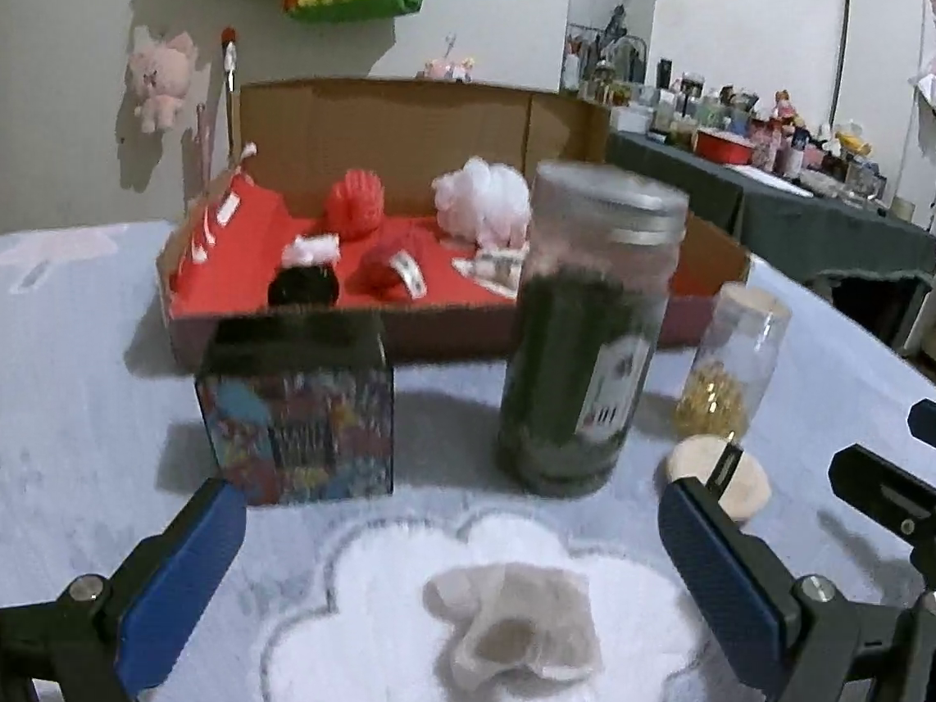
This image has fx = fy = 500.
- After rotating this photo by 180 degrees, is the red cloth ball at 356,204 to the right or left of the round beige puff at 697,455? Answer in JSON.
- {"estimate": "right"}
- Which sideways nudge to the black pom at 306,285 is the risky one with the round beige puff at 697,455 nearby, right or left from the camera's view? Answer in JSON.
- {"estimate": "right"}
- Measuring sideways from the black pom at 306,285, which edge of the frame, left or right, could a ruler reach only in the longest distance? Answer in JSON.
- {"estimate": "right"}
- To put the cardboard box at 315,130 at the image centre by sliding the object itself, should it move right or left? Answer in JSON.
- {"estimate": "right"}
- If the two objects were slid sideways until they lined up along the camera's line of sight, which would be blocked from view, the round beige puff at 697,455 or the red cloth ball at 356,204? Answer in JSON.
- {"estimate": "the red cloth ball"}
